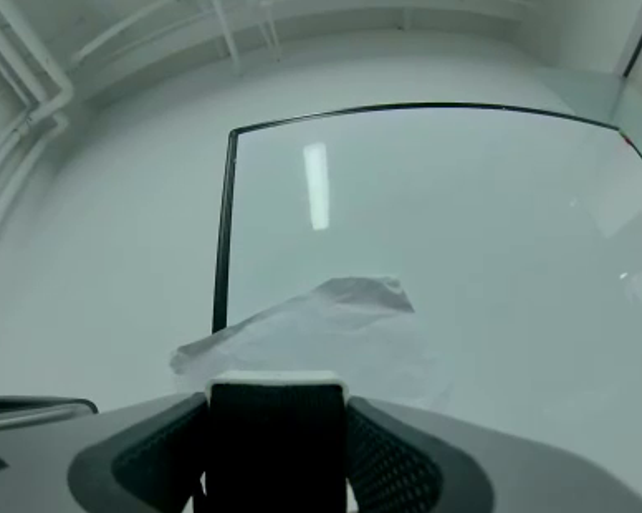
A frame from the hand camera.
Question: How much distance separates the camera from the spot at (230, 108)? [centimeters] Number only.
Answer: 124.4

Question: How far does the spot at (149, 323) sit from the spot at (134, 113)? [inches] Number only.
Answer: 71.4

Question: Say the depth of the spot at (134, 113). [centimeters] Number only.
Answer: 146.7

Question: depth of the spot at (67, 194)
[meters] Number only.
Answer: 1.056

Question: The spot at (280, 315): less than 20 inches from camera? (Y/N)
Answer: Y

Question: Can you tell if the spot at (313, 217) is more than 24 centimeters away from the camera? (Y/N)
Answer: Y

